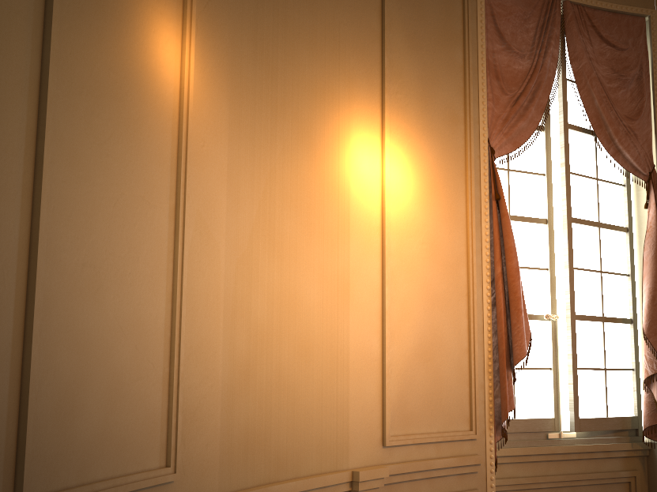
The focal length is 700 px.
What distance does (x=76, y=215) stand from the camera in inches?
71.6

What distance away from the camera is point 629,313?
14.9ft

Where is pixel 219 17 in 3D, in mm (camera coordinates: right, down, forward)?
(-393, -827, 2637)

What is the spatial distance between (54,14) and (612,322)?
12.5ft

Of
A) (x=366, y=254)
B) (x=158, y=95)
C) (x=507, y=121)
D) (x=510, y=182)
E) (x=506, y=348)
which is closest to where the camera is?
(x=158, y=95)

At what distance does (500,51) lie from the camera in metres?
4.24

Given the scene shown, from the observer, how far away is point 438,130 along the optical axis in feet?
12.7

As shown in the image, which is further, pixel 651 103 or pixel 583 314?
pixel 651 103

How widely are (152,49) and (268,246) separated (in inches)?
34.4

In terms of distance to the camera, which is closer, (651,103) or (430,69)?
(430,69)

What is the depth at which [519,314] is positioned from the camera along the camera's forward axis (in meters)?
3.78

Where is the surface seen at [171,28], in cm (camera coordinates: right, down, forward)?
(-50, -70, 236)

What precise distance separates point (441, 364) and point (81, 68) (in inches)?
93.8

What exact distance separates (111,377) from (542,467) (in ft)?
10.1

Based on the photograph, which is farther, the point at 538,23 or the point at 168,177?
the point at 538,23

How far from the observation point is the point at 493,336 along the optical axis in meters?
3.97

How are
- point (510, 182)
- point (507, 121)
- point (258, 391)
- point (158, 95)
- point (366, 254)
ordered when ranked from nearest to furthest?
point (158, 95)
point (258, 391)
point (366, 254)
point (507, 121)
point (510, 182)

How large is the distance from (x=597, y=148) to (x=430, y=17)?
1.53 m

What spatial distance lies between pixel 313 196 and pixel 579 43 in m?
2.46

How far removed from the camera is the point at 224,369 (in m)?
2.47

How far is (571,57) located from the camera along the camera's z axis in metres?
4.51

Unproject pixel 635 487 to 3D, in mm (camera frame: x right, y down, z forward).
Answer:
(1969, 1551, 4307)

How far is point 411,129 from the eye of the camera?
12.2ft
